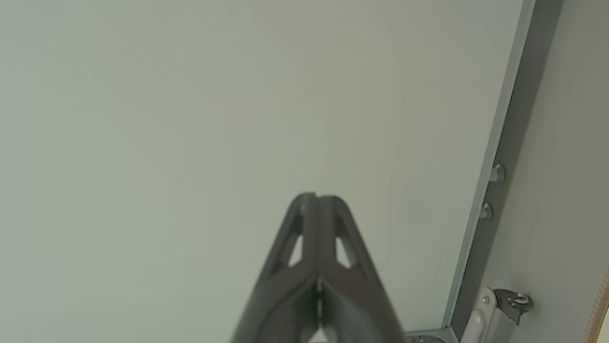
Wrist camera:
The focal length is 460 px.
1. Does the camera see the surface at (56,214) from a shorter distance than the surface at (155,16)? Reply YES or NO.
NO
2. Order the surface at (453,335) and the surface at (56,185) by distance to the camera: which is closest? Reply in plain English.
The surface at (56,185) is in front.
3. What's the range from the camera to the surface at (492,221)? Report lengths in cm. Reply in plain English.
95.8 cm.
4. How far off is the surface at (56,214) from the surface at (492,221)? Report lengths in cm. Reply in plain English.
roughly 83.4 cm
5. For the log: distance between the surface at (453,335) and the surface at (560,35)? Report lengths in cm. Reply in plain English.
I'd say 69.3 cm.
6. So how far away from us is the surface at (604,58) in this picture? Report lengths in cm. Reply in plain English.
67.7 cm from the camera.
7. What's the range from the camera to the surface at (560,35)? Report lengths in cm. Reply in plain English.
I'd estimate 77.7 cm.
